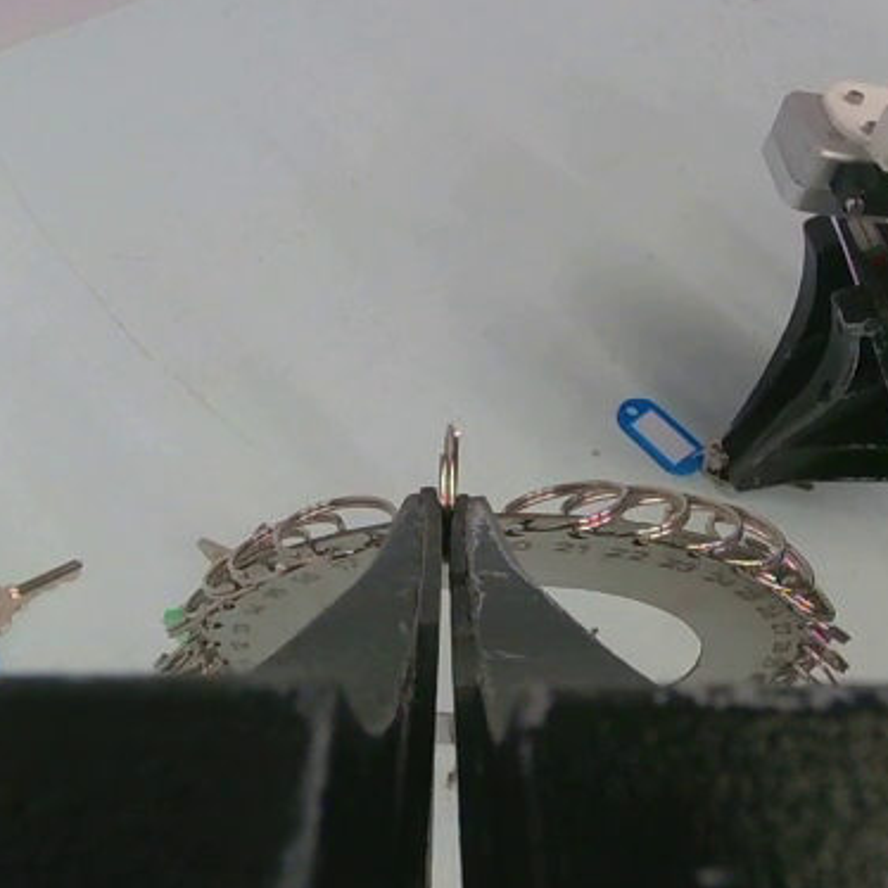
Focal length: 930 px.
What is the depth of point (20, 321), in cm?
47.0
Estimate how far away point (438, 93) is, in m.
0.585
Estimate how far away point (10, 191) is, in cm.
52.0
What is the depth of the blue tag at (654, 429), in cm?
46.0
